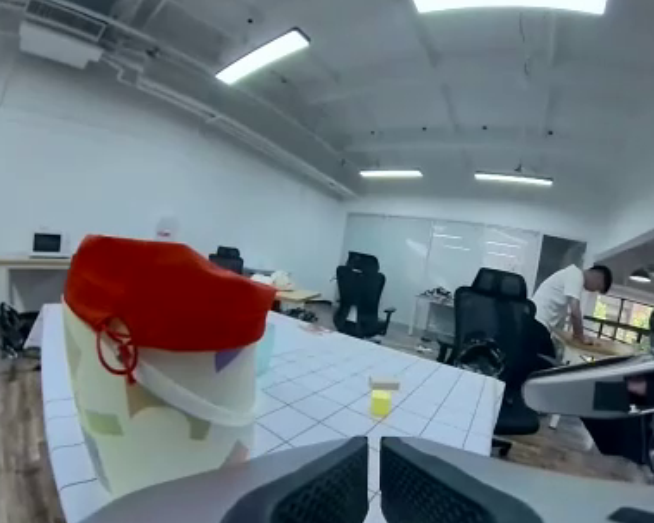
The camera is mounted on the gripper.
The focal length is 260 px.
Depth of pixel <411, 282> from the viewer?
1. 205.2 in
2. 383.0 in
1.
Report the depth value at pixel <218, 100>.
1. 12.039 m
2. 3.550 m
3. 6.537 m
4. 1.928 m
2.
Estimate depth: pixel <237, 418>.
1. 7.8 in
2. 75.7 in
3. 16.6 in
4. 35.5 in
1.
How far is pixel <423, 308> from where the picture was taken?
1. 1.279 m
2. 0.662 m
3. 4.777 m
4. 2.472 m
3.
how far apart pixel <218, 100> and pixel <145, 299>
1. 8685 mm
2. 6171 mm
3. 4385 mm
3.
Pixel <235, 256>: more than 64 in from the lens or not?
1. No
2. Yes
2.
